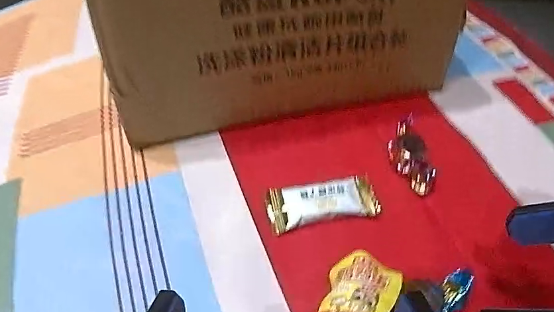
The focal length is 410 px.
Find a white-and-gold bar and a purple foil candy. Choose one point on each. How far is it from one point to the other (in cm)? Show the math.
White-and-gold bar: at (325, 200), depth ≈ 21.3 cm
Purple foil candy: at (411, 157), depth ≈ 22.8 cm
Difference in the image plane ≈ 5.7 cm
Depth difference = 22.8 − 21.3 = 1.5 cm
Distance = √(difference in the image plane² + depth difference²) = √(5.7² + 1.5²) = 5.9 cm
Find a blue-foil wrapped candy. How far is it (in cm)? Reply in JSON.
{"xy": [454, 287], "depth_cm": 18.2}
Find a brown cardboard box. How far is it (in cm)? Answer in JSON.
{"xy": [275, 8], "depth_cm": 20.1}
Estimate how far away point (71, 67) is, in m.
0.32
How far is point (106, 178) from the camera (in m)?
0.24
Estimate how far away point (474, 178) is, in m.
0.24
